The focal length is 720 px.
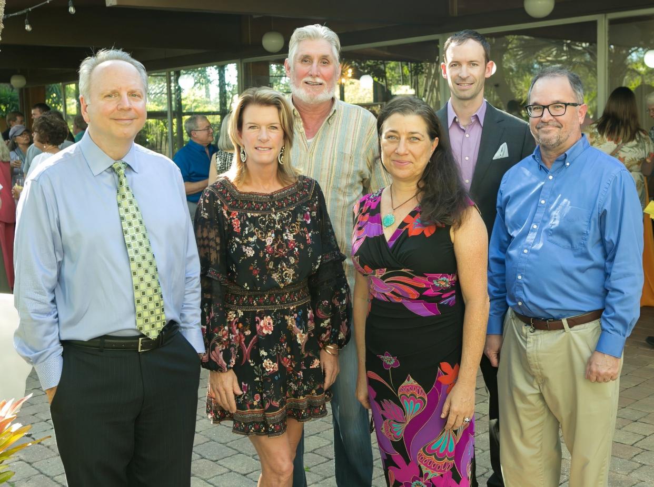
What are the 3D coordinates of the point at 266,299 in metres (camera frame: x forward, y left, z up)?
(2.90, 0.24, -0.22)

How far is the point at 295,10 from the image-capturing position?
335 inches

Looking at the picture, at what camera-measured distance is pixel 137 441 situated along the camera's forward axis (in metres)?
2.70

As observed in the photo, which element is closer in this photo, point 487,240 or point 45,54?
point 487,240

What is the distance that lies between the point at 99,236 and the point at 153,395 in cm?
61

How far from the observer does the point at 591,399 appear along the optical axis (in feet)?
9.52

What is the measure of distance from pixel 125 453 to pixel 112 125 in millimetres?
1192

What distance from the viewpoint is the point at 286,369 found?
2990mm

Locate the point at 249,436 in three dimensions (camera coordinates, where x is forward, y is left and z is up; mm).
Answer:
(2934, 316, -787)

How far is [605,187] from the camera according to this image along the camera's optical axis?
284cm

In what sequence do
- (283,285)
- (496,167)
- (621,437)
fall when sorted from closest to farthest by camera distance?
(283,285) → (496,167) → (621,437)

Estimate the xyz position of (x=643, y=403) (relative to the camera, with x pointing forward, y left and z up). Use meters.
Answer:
(5.05, -2.22, -1.12)

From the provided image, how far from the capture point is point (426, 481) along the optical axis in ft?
9.32

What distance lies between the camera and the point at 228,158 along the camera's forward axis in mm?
6164

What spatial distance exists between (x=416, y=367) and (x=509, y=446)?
2.24ft

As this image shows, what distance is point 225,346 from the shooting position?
9.44 ft

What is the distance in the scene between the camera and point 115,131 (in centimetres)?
257

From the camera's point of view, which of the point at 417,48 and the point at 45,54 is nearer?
the point at 417,48

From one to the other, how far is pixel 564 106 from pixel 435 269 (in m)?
0.88

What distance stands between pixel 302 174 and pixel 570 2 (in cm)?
602

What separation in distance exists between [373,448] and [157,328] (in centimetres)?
234

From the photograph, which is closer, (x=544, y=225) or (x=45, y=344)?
(x=45, y=344)

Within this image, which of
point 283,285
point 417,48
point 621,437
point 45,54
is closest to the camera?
point 283,285
